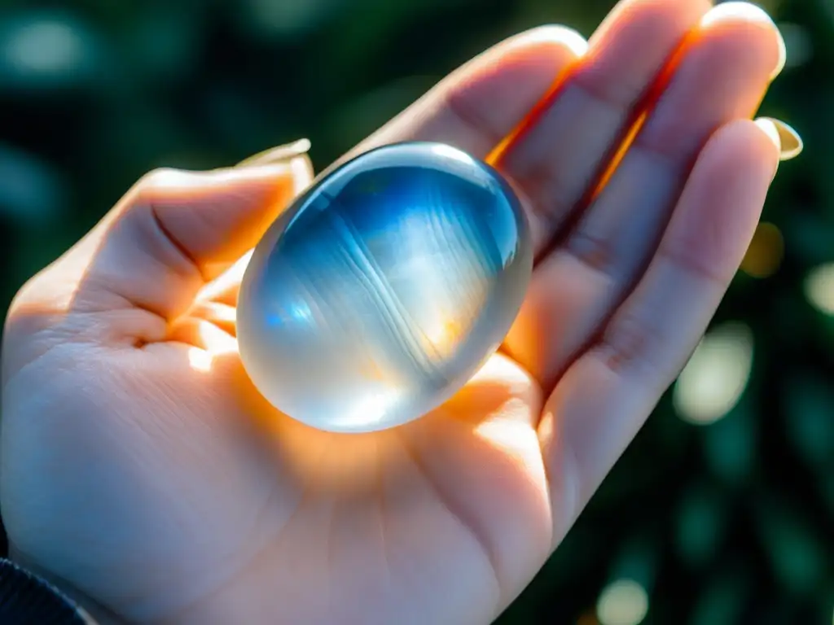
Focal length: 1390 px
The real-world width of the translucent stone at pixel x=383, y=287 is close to 4.3 centimetres.
